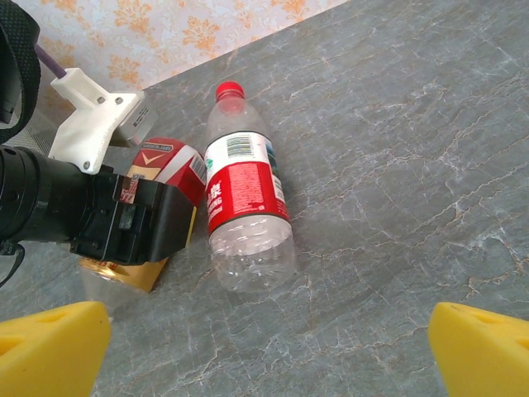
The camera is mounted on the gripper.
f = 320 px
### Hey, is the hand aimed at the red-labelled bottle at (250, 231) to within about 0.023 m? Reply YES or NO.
NO

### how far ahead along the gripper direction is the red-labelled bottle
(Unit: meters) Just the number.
0.133

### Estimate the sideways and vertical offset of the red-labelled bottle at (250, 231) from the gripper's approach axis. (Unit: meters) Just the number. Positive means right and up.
(-0.013, -0.054)

